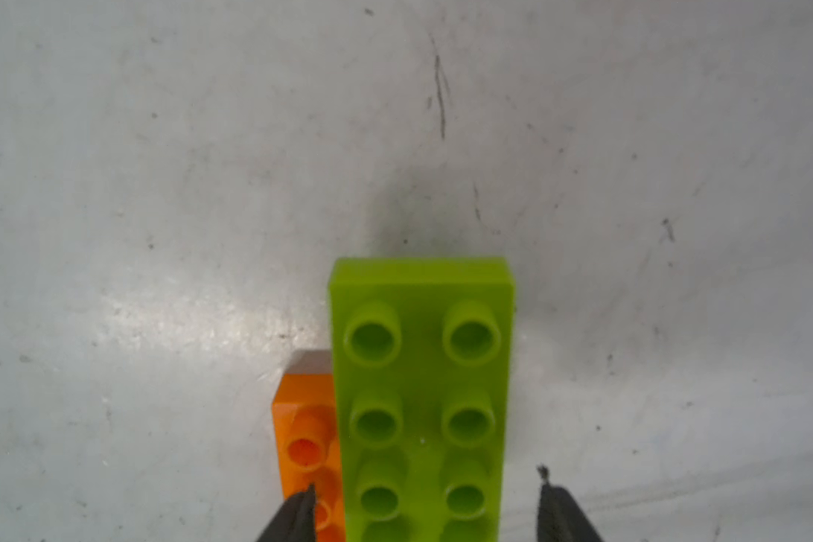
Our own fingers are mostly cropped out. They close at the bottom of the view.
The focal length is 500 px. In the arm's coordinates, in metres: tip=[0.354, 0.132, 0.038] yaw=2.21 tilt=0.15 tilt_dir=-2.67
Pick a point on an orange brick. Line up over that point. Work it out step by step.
Orange brick: at (304, 445)
Spot straight below the gripper: (434, 505)
Offset right in the image ≈ -0.027 m
Offset up in the image ≈ 0.005 m
Image right, in the arm's axes = (cos(yaw), sin(yaw)) = (cos(2.21), sin(2.21)) = (-0.597, 0.803)
Image up, in the arm's axes = (-sin(yaw), cos(yaw)) = (-0.803, -0.597)
Move = offset right * image right + offset up * image up = -0.027 * (-0.597, 0.803) + 0.005 * (-0.803, -0.597) = (0.012, -0.025) m
New position = tip + move = (0.354, 0.132) + (0.012, -0.025) = (0.366, 0.107) m
Distance to move = sqrt(0.012^2 + (-0.025)^2) = 0.028 m
Lined up already (within 0.02 m)? 0.028 >= 0.02, so no
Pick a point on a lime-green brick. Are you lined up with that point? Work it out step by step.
Lime-green brick: at (421, 407)
Spot straight below the gripper: (434, 505)
Offset right in the image ≈ -0.002 m
Offset up in the image ≈ 0.022 m
Image right, in the arm's axes = (cos(yaw), sin(yaw)) = (cos(2.21), sin(2.21)) = (-0.597, 0.803)
Image up, in the arm's axes = (-sin(yaw), cos(yaw)) = (-0.803, -0.597)
Move = offset right * image right + offset up * image up = -0.002 * (-0.597, 0.803) + 0.022 * (-0.803, -0.597) = (-0.016, -0.015) m
New position = tip + move = (0.354, 0.132) + (-0.016, -0.015) = (0.338, 0.117) m
Distance to move = sqrt((-0.016)^2 + (-0.015)^2) = 0.022 m
Lined up (within 0.02 m)? 0.022 >= 0.02, so no
